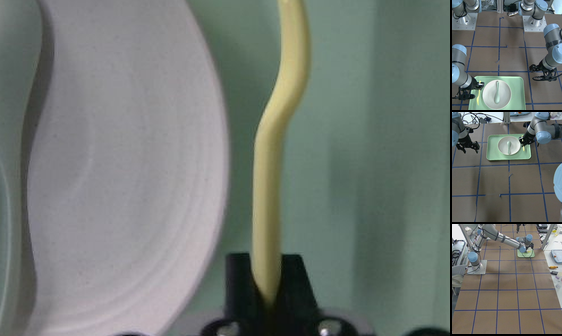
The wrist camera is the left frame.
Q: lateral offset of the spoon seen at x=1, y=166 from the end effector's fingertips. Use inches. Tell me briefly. From here, 4.0 inches to the left.
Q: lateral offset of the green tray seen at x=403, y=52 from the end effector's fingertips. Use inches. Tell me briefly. Estimate: 1.9 inches to the right.
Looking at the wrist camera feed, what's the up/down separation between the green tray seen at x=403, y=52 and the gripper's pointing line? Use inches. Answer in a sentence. The green tray seen at x=403, y=52 is 2.8 inches up.
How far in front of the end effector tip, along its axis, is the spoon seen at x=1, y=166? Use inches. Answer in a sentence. That'd be 2.0 inches.
